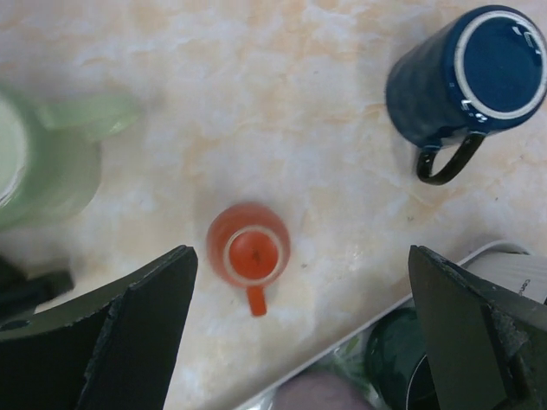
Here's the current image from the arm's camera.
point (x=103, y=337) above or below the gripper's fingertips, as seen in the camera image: Below
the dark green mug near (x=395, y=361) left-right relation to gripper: Right
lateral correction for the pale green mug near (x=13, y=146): Left 14.3cm
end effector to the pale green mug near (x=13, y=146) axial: 6.0cm
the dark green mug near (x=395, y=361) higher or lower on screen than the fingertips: Lower
